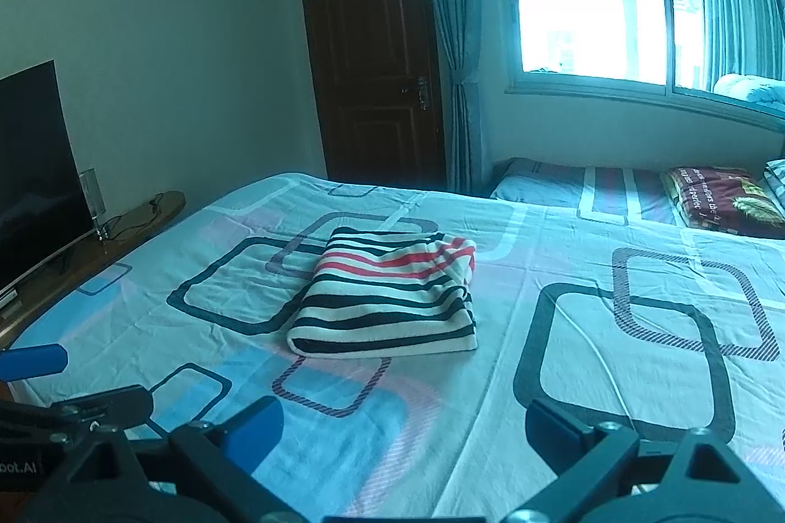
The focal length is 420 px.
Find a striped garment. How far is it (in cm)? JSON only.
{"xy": [384, 294], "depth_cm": 52.8}
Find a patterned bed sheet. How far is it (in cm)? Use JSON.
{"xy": [658, 329], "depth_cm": 48.7}
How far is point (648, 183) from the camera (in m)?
1.701
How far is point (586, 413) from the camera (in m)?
0.395
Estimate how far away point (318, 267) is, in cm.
57.8
